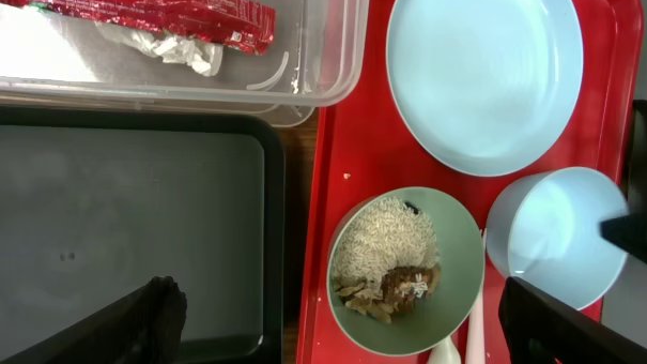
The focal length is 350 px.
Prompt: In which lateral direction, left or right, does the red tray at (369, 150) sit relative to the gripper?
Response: Right

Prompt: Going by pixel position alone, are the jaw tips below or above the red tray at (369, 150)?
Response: Below

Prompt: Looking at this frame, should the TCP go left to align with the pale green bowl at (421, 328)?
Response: Nope

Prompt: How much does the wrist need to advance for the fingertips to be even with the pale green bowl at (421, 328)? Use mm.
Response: Roughly 111 mm

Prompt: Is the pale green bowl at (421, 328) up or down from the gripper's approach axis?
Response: Down

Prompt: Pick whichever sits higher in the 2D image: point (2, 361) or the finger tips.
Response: The finger tips

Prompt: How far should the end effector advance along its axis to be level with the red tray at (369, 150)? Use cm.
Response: Roughly 17.9 cm

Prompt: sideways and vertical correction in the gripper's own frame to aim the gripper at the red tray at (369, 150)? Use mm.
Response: Right by 21 mm / down by 31 mm

